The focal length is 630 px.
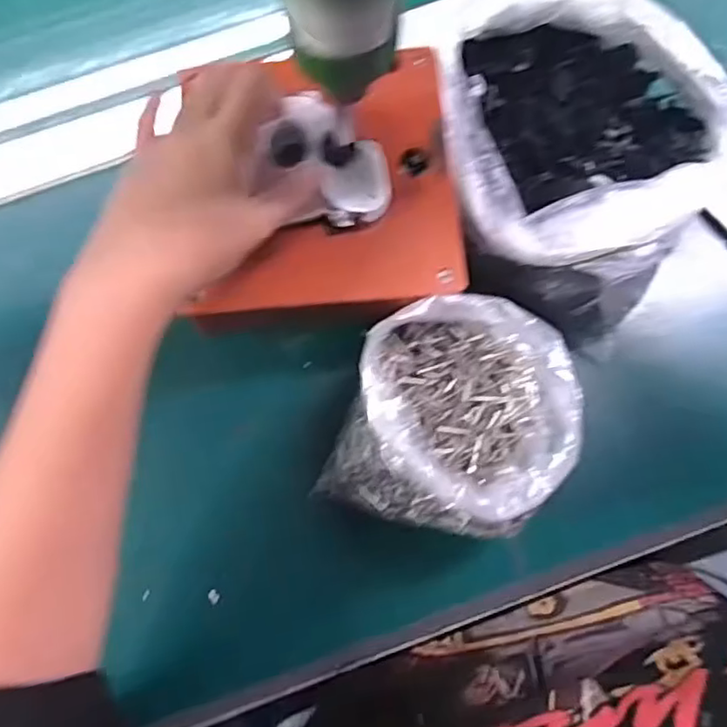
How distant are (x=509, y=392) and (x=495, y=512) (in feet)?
0.23

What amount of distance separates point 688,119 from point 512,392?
23.2 centimetres

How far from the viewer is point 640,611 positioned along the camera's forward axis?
0.35 metres

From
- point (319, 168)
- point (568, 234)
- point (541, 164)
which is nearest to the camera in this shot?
point (319, 168)

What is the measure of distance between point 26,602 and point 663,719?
0.24m

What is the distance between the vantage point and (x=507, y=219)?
1.163ft

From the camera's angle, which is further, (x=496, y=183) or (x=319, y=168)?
(x=496, y=183)

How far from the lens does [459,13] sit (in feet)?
1.25

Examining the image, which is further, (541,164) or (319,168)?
(541,164)

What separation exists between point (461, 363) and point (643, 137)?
205 mm

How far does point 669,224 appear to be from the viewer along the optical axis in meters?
0.37

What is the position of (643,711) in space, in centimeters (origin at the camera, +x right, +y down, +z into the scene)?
(10.1, 12.5, 23.5)

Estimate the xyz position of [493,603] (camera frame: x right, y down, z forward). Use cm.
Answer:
(7.3, 13.6, 36.5)

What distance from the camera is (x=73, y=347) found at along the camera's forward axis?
0.25m

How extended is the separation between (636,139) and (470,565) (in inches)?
11.31

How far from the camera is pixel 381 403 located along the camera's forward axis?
1.019ft

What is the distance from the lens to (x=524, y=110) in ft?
1.37

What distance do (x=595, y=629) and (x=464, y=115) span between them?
29.9 centimetres

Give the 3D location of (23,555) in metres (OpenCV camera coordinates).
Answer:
(-0.132, 0.074, 0.240)

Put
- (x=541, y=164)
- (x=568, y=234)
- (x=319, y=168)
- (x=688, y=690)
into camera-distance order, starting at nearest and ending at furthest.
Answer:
(x=688, y=690)
(x=319, y=168)
(x=568, y=234)
(x=541, y=164)

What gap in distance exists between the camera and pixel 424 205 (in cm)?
34.2

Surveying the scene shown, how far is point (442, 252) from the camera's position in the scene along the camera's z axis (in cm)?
33.7

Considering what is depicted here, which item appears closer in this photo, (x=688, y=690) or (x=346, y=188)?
(x=688, y=690)
